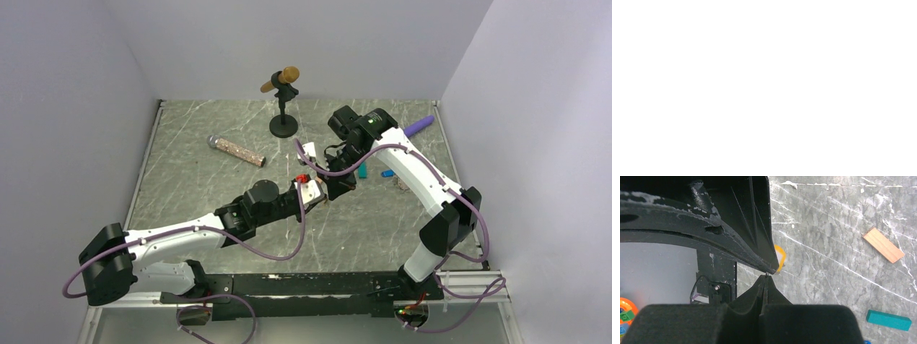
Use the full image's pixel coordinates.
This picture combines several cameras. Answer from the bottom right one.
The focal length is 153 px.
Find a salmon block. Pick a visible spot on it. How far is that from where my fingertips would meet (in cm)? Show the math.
Where the fingertips would meet: pixel (765, 278), depth ≈ 14.9 cm
Salmon block: pixel (883, 244), depth ≈ 28.0 cm
Ahead = object depth − fingertip depth = 28.0 − 14.9 = 13.1 cm
Right of the fingertips ≈ 21.6 cm
Down from the fingertips ≈ -4.6 cm
Distance = √(ahead² + right² + down²) = √(13.1² + 21.6² + (-4.6)²) = 25.7 cm
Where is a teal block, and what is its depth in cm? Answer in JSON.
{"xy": [888, 320], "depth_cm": 31.6}
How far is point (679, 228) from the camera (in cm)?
6.2
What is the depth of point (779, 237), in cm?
34.5
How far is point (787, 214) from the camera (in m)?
0.327
